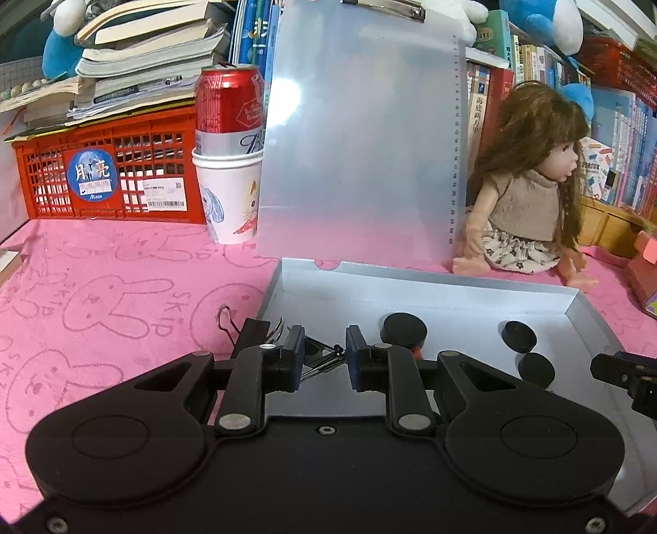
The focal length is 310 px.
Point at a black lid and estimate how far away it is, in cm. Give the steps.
Pixel: (402, 329)
Endpoints: (383, 324), (426, 336)
Apparent size = sqrt((426 - 383)^2 + (336 - 324)^2) = 45 px
Real size ≈ 3.3 cm
Depth = focal length * real size / apparent size = 310 * 3.3 / 45 = 22.7 cm
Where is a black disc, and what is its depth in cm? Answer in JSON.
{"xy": [518, 336], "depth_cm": 21.9}
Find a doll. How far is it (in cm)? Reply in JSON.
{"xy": [523, 223], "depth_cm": 31.6}
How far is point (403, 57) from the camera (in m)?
0.291
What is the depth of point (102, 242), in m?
0.302
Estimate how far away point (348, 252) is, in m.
0.315
